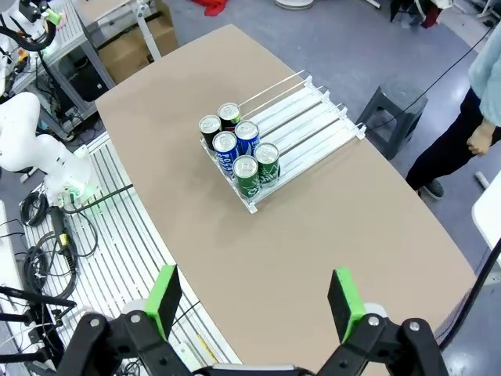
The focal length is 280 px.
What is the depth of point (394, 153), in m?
1.588
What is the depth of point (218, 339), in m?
0.689
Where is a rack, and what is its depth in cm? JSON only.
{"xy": [303, 123], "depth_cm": 75.2}
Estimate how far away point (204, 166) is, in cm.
73.3
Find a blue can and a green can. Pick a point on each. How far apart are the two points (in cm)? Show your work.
Blue can: pixel (225, 140), depth ≈ 59.1 cm
Green can: pixel (246, 170), depth ≈ 56.2 cm
Difference in the image plane ≈ 8.1 cm
Depth difference = 59.1 - 56.2 = 2.9 cm
Straight-line distance = √(difference in the image plane² + depth difference²) = √(8.1² + 2.9²) = 8.6 cm
